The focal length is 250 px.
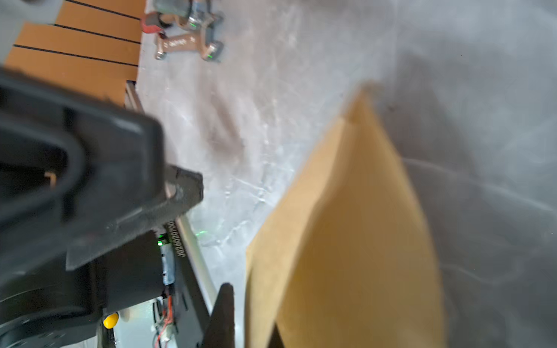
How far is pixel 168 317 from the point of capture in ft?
0.790

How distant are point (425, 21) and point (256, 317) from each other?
9.9cm

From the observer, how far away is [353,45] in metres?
0.099

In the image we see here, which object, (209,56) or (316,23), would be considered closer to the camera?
(316,23)

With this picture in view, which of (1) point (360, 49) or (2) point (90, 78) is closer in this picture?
(1) point (360, 49)

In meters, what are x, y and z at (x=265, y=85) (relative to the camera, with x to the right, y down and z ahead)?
(-0.008, -0.047, 0.137)

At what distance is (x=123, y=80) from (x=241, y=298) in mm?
420

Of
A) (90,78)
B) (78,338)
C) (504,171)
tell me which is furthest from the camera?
(90,78)

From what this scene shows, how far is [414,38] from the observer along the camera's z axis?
0.084 metres

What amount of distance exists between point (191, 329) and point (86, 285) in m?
0.090

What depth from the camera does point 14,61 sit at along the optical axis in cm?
30.4

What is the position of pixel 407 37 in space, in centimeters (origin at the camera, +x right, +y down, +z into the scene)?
(4.1, -4.2, 8.5)

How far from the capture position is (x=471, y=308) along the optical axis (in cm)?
8.1

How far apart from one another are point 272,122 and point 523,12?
9.3 cm

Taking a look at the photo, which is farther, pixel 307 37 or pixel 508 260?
pixel 307 37

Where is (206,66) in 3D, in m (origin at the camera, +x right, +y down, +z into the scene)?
(-0.057, -0.079, 0.186)

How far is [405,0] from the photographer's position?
0.084 meters

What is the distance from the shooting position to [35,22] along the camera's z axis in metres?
0.092

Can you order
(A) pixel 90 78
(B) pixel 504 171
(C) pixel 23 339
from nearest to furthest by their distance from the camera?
(B) pixel 504 171
(C) pixel 23 339
(A) pixel 90 78

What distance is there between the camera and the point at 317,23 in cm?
11.0

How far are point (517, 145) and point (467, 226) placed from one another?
0.91 inches

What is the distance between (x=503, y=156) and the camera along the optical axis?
7.3 cm

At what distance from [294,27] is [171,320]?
0.255 metres
